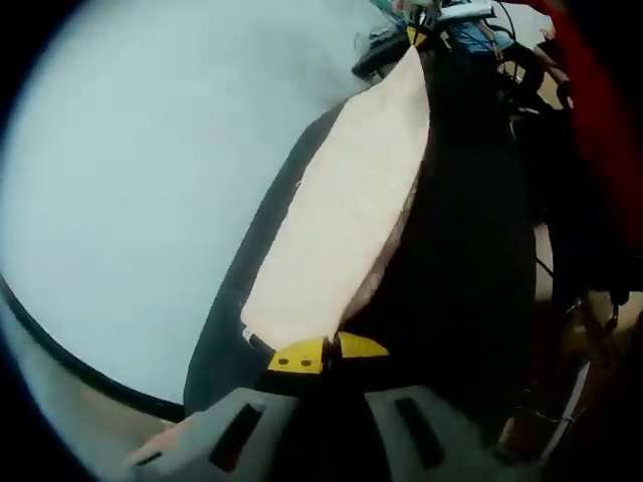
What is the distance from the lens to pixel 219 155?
23.71 inches

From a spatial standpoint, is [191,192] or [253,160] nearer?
[191,192]

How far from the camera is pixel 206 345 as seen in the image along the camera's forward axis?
0.474 meters

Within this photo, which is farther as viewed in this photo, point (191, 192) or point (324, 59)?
point (324, 59)

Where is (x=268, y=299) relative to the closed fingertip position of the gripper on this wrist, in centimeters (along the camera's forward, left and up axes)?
(20.2, 9.1, -4.2)

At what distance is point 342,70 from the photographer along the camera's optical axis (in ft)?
3.274

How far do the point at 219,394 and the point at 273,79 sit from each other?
1103 millimetres

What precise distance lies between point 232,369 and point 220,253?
390mm

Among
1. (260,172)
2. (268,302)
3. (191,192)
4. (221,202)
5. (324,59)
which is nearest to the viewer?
(268,302)

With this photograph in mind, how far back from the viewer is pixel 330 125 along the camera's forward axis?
1.992ft

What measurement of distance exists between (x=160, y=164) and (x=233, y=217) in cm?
31.3

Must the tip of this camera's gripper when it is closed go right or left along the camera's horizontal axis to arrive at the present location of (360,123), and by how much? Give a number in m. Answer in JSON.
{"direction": "right", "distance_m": 0.078}

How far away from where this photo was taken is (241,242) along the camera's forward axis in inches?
25.29

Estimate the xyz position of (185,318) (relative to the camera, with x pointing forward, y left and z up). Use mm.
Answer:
(525, 440, -238)

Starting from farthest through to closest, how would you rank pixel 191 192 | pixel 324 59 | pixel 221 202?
1. pixel 324 59
2. pixel 221 202
3. pixel 191 192

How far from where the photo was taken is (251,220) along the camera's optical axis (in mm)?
691

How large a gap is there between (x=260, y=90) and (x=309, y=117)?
0.264 metres

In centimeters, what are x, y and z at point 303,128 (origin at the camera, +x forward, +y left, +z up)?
(82.9, 9.9, 49.7)

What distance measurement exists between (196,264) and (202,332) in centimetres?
21.9

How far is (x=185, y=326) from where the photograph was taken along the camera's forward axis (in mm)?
523

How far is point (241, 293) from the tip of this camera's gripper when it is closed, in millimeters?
386

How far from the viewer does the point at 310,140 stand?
671mm

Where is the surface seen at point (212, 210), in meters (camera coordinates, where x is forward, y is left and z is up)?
(0.599, 0.361, 0.101)

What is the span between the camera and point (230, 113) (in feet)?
2.006

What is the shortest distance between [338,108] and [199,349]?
0.937 m

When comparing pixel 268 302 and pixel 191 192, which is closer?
pixel 268 302

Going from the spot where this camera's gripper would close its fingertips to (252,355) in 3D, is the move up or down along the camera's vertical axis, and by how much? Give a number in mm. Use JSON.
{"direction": "down", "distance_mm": 140}
